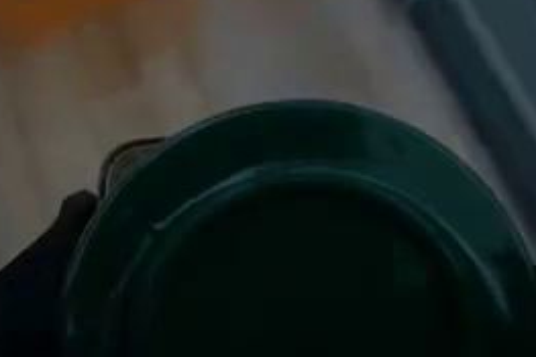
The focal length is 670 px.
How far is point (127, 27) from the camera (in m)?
0.361
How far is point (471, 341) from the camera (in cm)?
6.5
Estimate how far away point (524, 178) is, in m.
0.336
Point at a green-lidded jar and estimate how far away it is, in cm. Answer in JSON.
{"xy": [304, 286], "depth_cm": 6.4}
